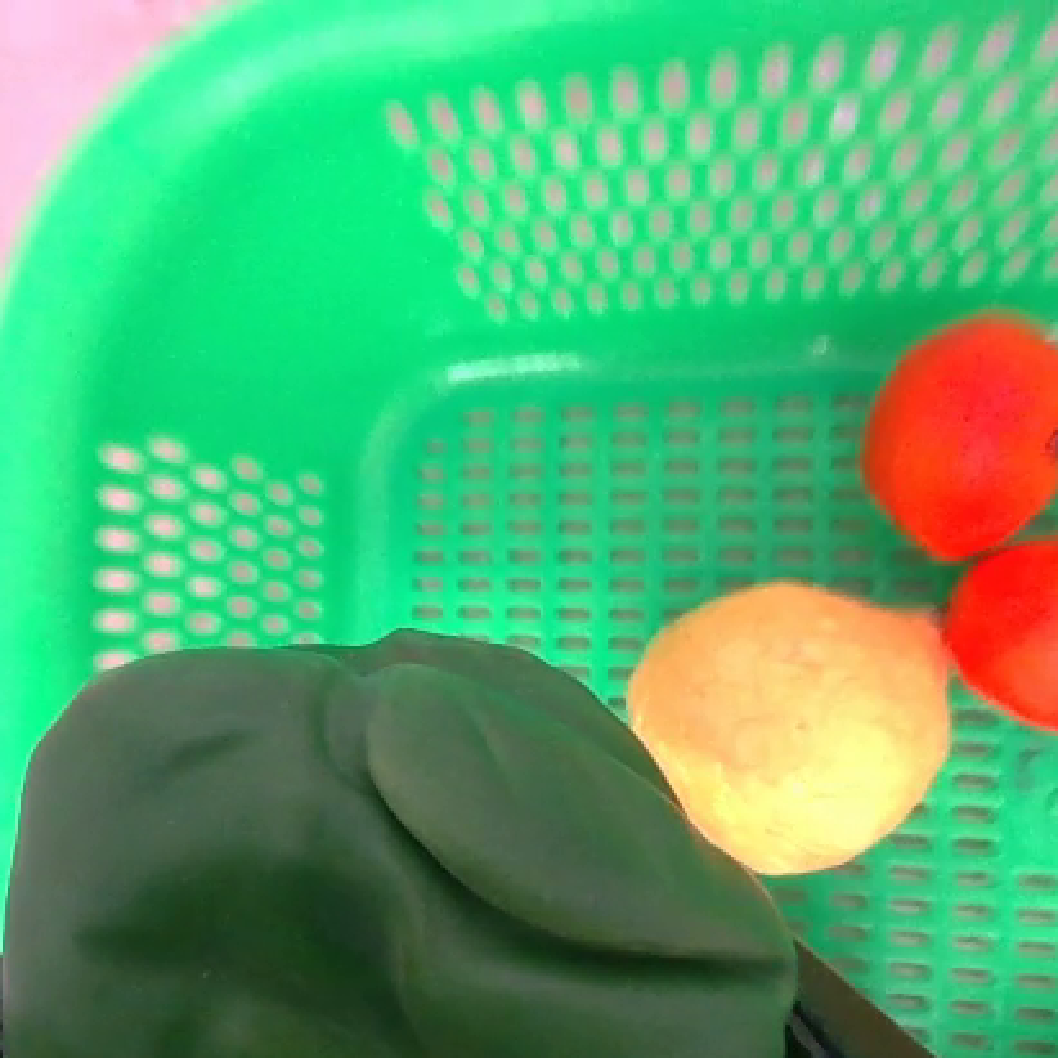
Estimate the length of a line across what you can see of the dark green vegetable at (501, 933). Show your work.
Real span ≈ 5.8 cm
Opposite edges: (6, 933), (788, 933)
Span in the image = 788 - 6 = 782 px
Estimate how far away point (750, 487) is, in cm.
22.0
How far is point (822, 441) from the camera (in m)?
0.216
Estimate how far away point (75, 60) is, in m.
0.280
